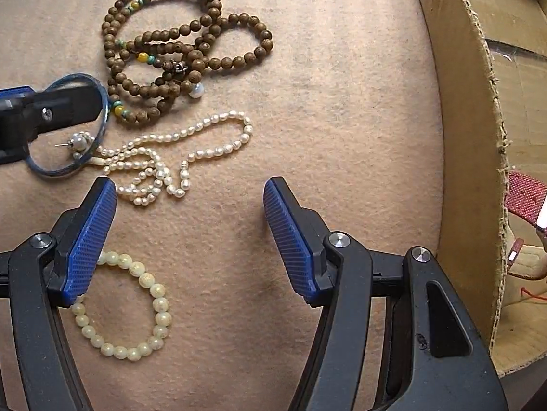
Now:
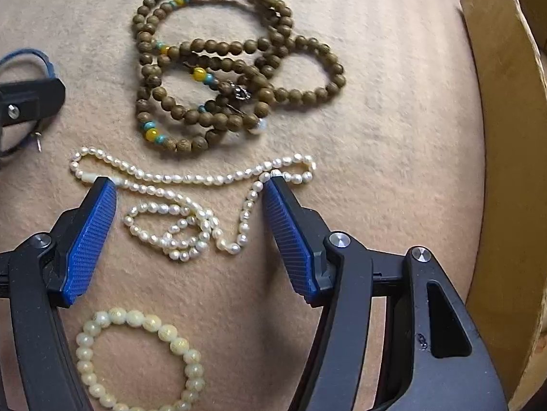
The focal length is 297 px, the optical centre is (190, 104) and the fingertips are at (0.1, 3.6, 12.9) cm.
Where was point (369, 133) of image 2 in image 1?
[299, 84]
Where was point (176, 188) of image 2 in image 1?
[138, 149]
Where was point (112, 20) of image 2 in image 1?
[88, 30]
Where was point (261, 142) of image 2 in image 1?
[202, 103]
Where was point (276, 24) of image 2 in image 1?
[208, 8]
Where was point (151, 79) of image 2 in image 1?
[114, 68]
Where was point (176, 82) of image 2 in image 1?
[136, 68]
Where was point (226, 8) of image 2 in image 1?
[173, 3]
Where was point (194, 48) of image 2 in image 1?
[145, 39]
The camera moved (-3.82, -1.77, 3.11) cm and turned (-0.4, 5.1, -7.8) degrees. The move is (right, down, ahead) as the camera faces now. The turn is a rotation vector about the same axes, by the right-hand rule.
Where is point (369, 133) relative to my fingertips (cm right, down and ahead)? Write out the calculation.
In image 1: (299, 84)
Lens distortion: too large to triangulate
Depth ≈ 11.8 cm
Right of the camera ≈ 8.2 cm
Down from the camera ≈ 1.3 cm
Offset = (right, down, depth) − fingertips = (8.2, 1.3, 11.8) − (0.1, 3.6, 12.9) = (8.1, -2.3, -1.1) cm
Between the fingers? no
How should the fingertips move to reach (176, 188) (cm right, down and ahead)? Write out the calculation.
In image 1: (138, 149)
Lens distortion: small
Corrected for the turn = (138, 149) rotated by (0.4, -5.1, 7.8) degrees = (105, 138)
Parallax in x = 105 − 176 = -71 px
Pixels from centre = 105 − 190 = -85 px
Depth = (focal length × move right − pixels from centre × move ahead) / parallax = (297 × (-3.82) − (-85) × 3.11) / (-71) = (-1134.54 − (-264.35)) / (-71) = -870.19 / (-71) = 12.3 cm
Right of the camera = (x − centre x) × depth / focal length = (176 − 190) × 12.3 / 297 = -0.6 cm
Down from the camera = (y − centre y) × depth / focal length = (188 − 104) × 12.3 / 297 = 3.5 cm
Offset = (right, down, depth) − fingertips = (-0.6, 3.5, 12.3) − (0.1, 3.6, 12.9) = (-0.7, -0.1, -0.6) cm
Between the fingers? yes
